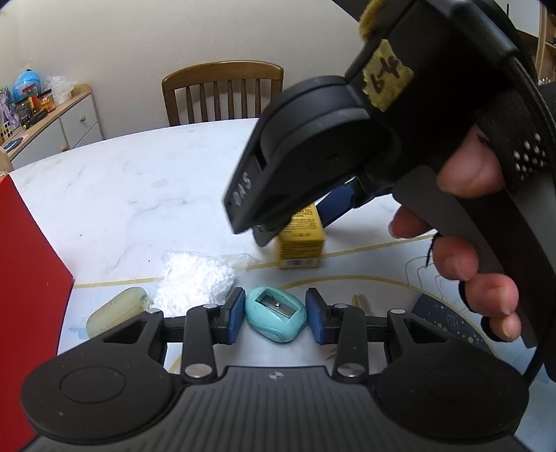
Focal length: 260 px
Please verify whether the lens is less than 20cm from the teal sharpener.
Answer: Yep.
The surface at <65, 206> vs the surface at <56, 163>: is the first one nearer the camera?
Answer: Yep.
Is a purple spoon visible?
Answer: Nope.
